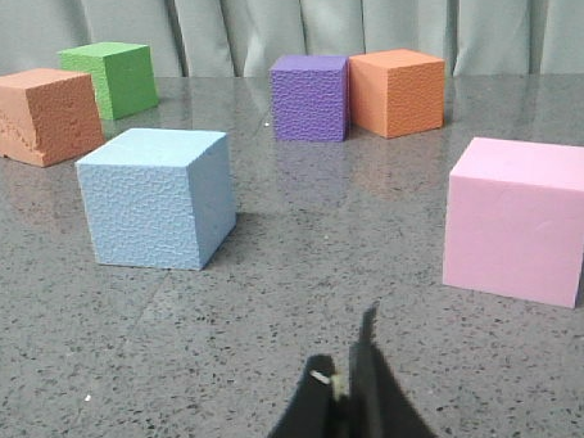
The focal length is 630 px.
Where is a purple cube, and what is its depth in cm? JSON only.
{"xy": [308, 82], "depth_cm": 51.3}
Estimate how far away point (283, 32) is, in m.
0.738
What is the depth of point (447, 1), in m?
0.710
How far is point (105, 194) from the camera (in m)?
0.326
